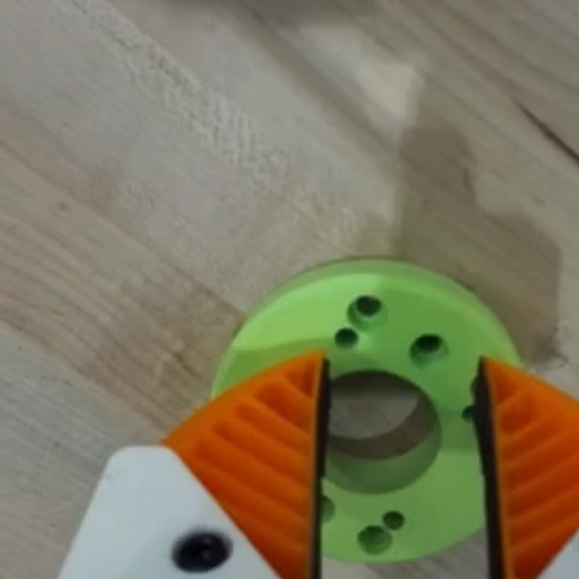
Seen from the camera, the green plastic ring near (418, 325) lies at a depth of 7.1 in.
